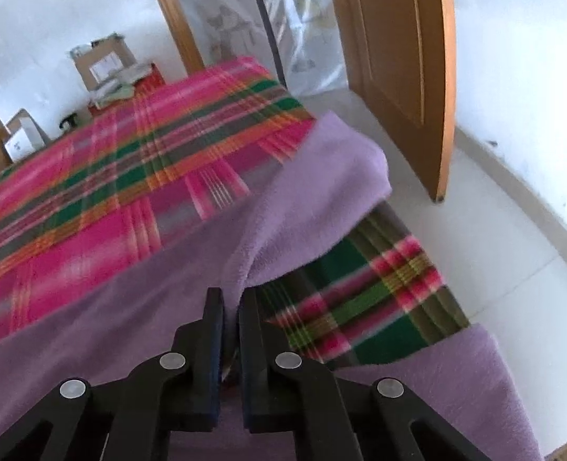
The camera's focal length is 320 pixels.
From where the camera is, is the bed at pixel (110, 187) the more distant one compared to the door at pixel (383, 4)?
no

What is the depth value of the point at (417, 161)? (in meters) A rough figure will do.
Its depth is about 1.22 m.

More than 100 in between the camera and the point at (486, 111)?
no

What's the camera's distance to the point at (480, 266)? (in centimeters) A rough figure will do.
Estimated at 93 cm.

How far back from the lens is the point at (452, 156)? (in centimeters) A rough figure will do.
It's about 127 cm away.

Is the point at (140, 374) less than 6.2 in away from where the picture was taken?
yes

